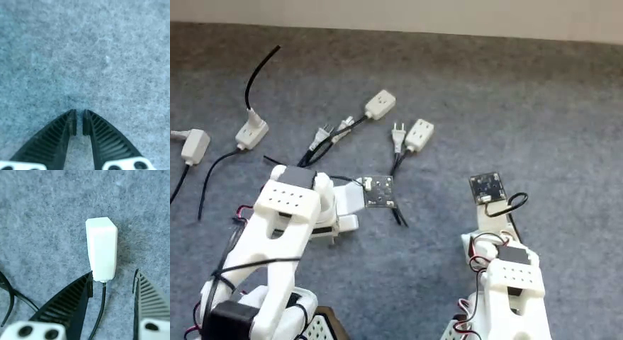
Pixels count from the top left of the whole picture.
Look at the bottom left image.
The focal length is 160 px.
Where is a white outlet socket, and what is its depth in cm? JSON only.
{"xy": [101, 245], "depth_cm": 11.7}
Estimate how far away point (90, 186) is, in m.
0.131
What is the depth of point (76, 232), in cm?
14.9
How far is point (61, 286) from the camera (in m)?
0.176
